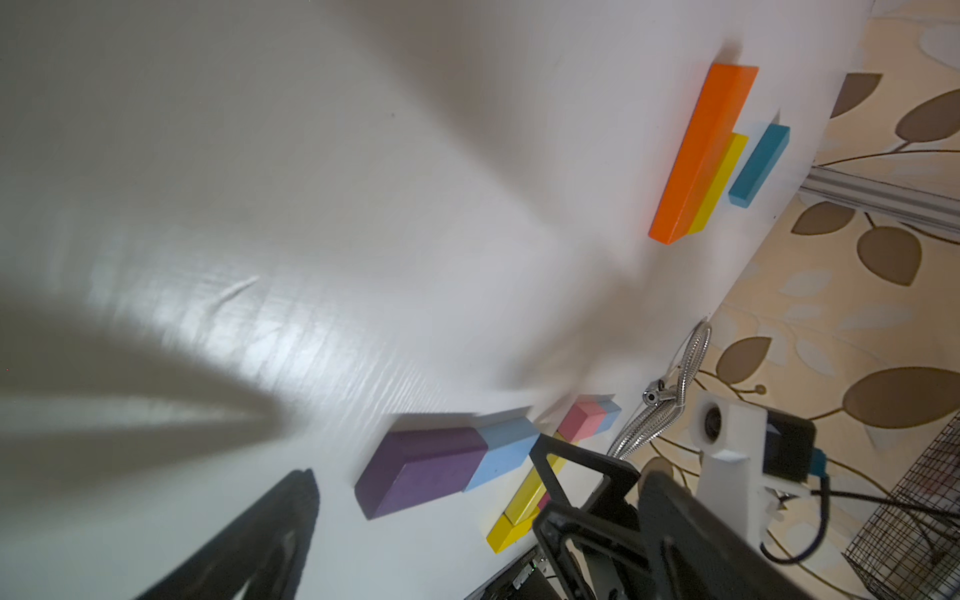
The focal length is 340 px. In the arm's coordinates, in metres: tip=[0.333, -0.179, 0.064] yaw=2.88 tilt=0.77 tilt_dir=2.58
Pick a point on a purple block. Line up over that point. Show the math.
Purple block: at (420, 473)
Going straight down, the gripper lands at: (392, 385)
Gap right in the image ~ -0.004 m
Gap up in the image ~ -0.037 m
Image right, in the arm's axes = (cos(yaw), sin(yaw)) = (cos(2.88), sin(2.88)) = (-0.966, 0.259)
Image up, in the arm's axes = (-sin(yaw), cos(yaw)) = (-0.259, -0.966)
Move = gap right * image right + gap up * image up = -0.004 * (-0.966, 0.259) + (-0.037) * (-0.259, -0.966) = (0.013, 0.035) m
Target = tip + move = (0.333, -0.179) + (0.013, 0.035) = (0.346, -0.144) m
Length of the move = sqrt(0.013**2 + 0.035**2) = 0.037 m
Lined up before moving (within 0.02 m)? 0.037 >= 0.02, so no
